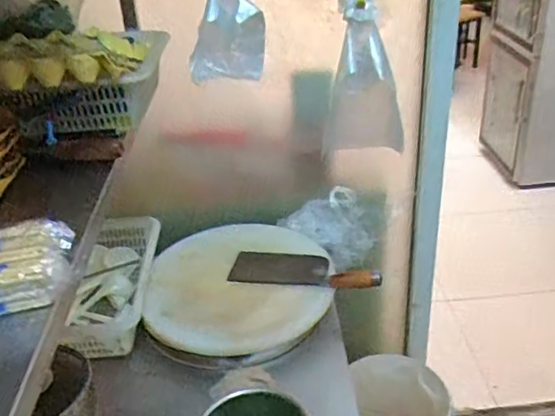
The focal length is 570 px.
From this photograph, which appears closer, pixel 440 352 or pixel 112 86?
pixel 112 86

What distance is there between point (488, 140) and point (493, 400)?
1310 millimetres

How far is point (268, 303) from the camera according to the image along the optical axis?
1.014m

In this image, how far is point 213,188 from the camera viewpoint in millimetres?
1289

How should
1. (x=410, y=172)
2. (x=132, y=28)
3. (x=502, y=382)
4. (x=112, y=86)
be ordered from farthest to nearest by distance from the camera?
(x=502, y=382)
(x=410, y=172)
(x=132, y=28)
(x=112, y=86)

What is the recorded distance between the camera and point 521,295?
2143 millimetres

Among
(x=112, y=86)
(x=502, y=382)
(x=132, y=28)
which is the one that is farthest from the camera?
(x=502, y=382)

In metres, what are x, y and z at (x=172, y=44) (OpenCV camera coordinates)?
(-0.188, -0.293, 1.018)

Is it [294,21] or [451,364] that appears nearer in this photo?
[294,21]

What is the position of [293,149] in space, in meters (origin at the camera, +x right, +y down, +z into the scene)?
(0.033, -0.123, 1.188)

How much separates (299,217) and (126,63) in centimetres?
56.6

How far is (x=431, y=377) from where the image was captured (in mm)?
1489

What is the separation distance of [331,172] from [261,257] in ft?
0.797

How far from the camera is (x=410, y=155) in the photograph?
1229 mm

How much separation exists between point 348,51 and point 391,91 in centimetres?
11.8

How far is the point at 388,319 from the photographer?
144.7 cm

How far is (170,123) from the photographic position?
116.5cm

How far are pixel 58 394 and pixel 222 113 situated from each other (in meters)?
0.585

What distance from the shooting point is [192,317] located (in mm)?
1008

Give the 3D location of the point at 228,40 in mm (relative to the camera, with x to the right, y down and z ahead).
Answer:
(-91, -309, 1051)

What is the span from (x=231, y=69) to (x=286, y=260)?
0.385m

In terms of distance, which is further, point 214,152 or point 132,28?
point 214,152

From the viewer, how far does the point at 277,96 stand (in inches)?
45.21
